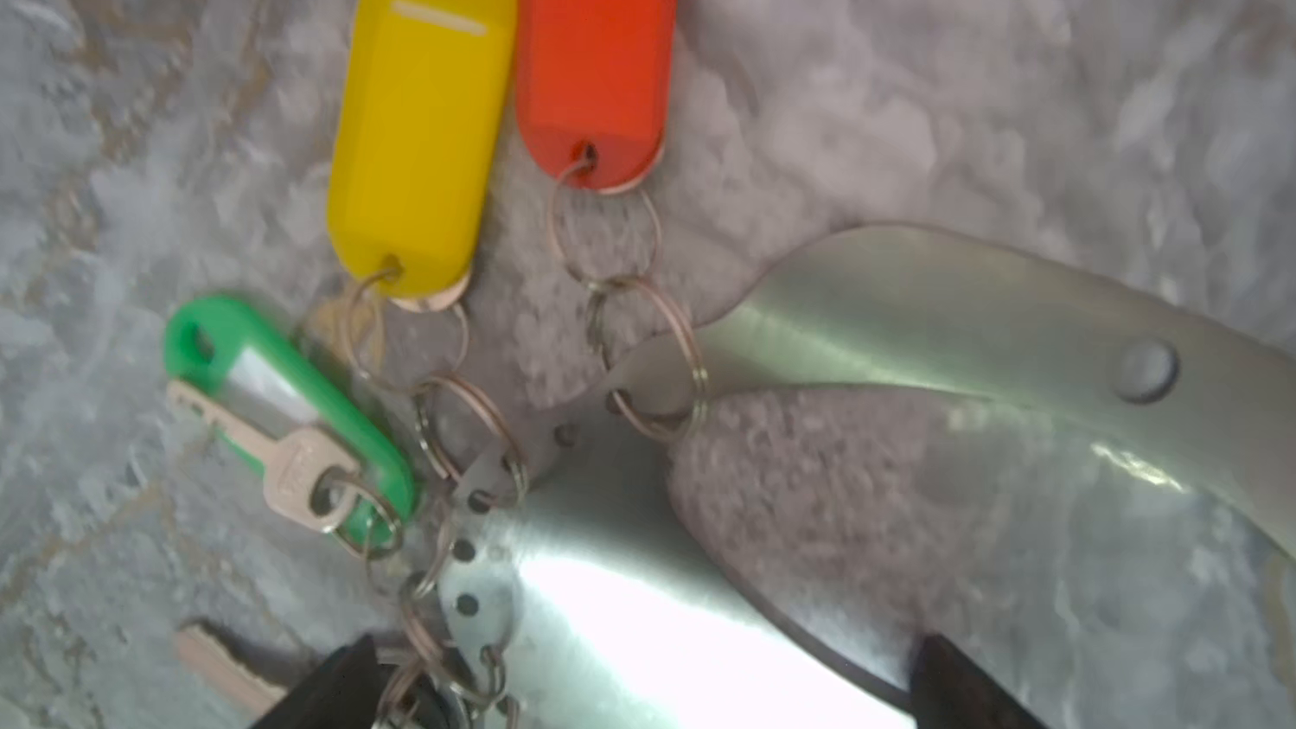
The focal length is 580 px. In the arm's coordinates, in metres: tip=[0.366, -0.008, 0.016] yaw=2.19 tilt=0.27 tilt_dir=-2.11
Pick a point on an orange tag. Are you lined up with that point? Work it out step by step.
Orange tag: pixel (596, 1)
Going straight down, the gripper lands at: (642, 640)
Gap right in the image ≈ -0.006 m
Gap up in the image ≈ 0.094 m
Image right, in the arm's axes = (cos(yaw), sin(yaw)) = (cos(2.19), sin(2.19)) = (-0.580, 0.814)
Image up, in the arm's axes = (-sin(yaw), cos(yaw)) = (-0.814, -0.580)
Move = gap right × image right + gap up × image up = -0.006 × (-0.580, 0.814) + 0.094 × (-0.814, -0.580) = (-0.073, -0.059) m
New position = tip + move = (0.366, -0.008) + (-0.073, -0.059) = (0.293, -0.067) m
Length of the move = √((-0.073)² + (-0.059)²) = 0.094 m
Lined up (within 0.02 m)? 0.094 ≥ 0.02, so no
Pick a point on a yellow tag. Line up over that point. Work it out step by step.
Yellow tag: pixel (418, 109)
Going straight down, the gripper lands at: (642, 640)
Gap right in the image ≈ -0.032 m
Gap up in the image ≈ 0.081 m
Image right, in the arm's axes = (cos(yaw), sin(yaw)) = (cos(2.19), sin(2.19)) = (-0.580, 0.814)
Image up, in the arm's axes = (-sin(yaw), cos(yaw)) = (-0.814, -0.580)
Move = gap right × image right + gap up × image up = -0.032 × (-0.580, 0.814) + 0.081 × (-0.814, -0.580) = (-0.047, -0.073) m
New position = tip + move = (0.366, -0.008) + (-0.047, -0.073) = (0.319, -0.081) m
Length of the move = √((-0.047)² + (-0.073)²) = 0.087 m
Lined up before moving (within 0.02 m)? 0.087 ≥ 0.02, so no
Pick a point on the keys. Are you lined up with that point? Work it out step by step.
Keys: pixel (288, 463)
Going straight down, the gripper lands at: (642, 640)
Gap right in the image ≈ -0.059 m
Gap up in the image ≈ 0.029 m
Image right, in the arm's axes = (cos(yaw), sin(yaw)) = (cos(2.19), sin(2.19)) = (-0.580, 0.814)
Image up, in the arm's axes = (-sin(yaw), cos(yaw)) = (-0.814, -0.580)
Move = gap right × image right + gap up × image up = -0.059 × (-0.580, 0.814) + 0.029 × (-0.814, -0.580) = (0.011, -0.065) m
New position = tip + move = (0.366, -0.008) + (0.011, -0.065) = (0.377, -0.073) m
Length of the move = √(0.011² + (-0.065)²) = 0.066 m
Lined up (within 0.02 m)? 0.066 ≥ 0.02, so no
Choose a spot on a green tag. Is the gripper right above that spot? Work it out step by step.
Green tag: pixel (259, 377)
Going straight down, the gripper lands at: (642, 640)
Gap right in the image ≈ -0.063 m
Gap up in the image ≈ 0.042 m
Image right, in the arm's axes = (cos(yaw), sin(yaw)) = (cos(2.19), sin(2.19)) = (-0.580, 0.814)
Image up, in the arm's axes = (-sin(yaw), cos(yaw)) = (-0.814, -0.580)
Move = gap right × image right + gap up × image up = -0.063 × (-0.580, 0.814) + 0.042 × (-0.814, -0.580) = (0.002, -0.076) m
New position = tip + move = (0.366, -0.008) + (0.002, -0.076) = (0.368, -0.084) m
Length of the move = √(0.002² + (-0.076)²) = 0.076 m
Lined up (within 0.02 m)? 0.076 ≥ 0.02, so no
